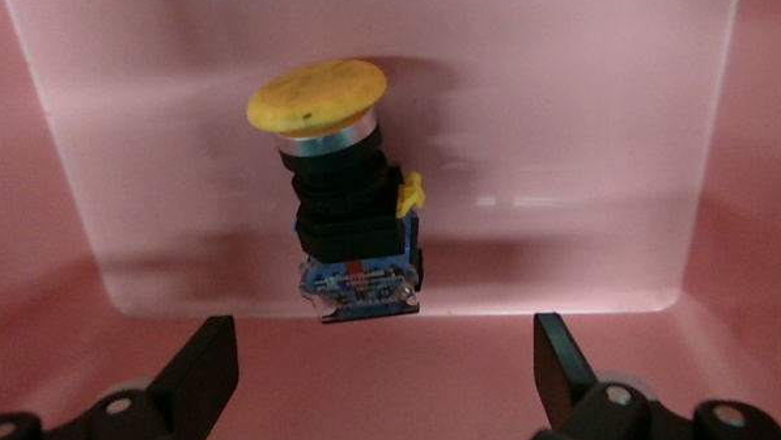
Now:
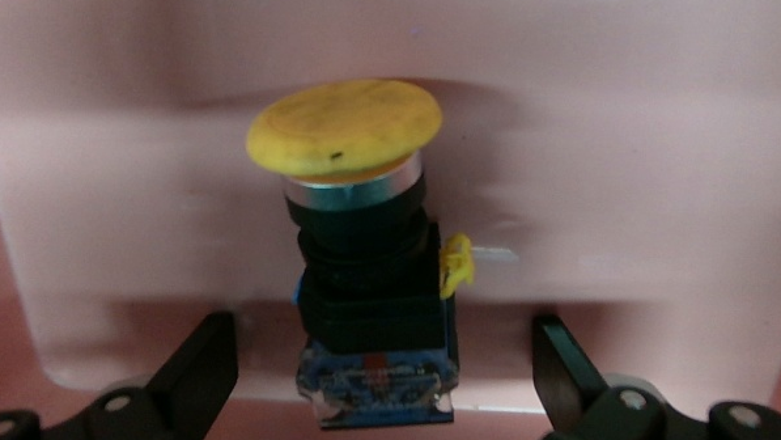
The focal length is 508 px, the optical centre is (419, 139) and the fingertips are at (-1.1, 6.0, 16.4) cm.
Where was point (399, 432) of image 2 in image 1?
[381, 324]
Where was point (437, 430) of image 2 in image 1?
[410, 321]
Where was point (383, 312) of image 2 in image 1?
[355, 228]
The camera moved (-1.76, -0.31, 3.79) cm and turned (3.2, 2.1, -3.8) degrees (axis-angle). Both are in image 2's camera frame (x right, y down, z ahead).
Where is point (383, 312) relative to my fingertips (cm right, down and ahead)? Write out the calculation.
Match in image 1: (355, 228)
Lens distortion: small
Without the rotation = (355, 228) rotated by (-3.2, -2.1, 3.8) degrees = (328, 253)
Shift in y = 253 - 312 = -59 px
Pixels from centre = 253 - 139 = 114 px
Depth = (focal length * move down - pixels from centre * move ahead) / shift = (508 * (-0.31) - 114 * 3.79) / (-59) = (-157.48 - 432.06) / (-59) = -589.54 / (-59) = 10.0 cm
Right of the camera = (x - centre x) * depth / focal length = (383 - 419) * 10.0 / 508 = -0.7 cm
Down from the camera = (y - centre y) * depth / focal length = (312 - 139) * 10.0 / 508 = 3.4 cm
Offset = (right, down, depth) - fingertips = (-0.7, 3.4, 10.0) - (-1.1, 6.0, 16.4) = (0.4, -2.6, -6.4) cm
Between the fingers? no
